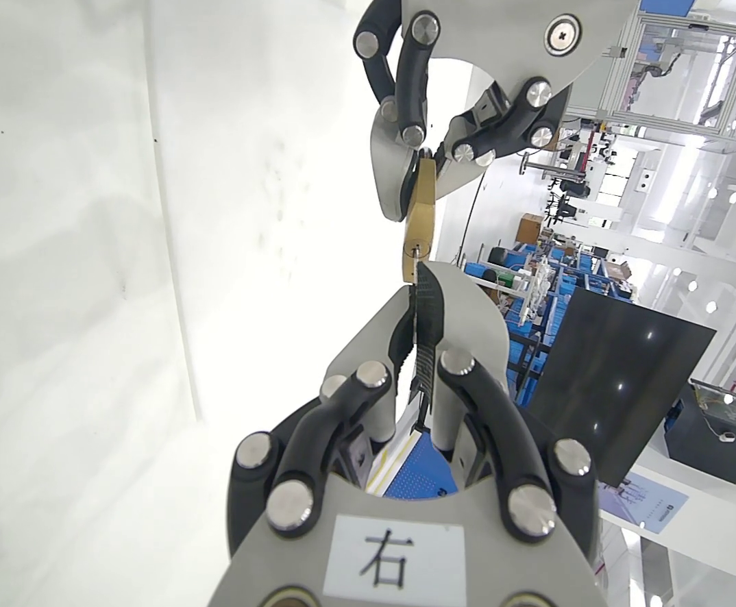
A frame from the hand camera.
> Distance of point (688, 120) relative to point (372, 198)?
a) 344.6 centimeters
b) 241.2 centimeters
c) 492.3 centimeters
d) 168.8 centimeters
a
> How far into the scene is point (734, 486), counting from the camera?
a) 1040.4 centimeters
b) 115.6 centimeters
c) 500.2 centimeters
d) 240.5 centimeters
d
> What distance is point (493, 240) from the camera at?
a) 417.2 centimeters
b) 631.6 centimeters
a
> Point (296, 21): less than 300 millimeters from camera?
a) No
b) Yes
b
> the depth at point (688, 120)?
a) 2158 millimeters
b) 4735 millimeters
a
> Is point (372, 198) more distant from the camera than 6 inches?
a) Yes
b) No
a
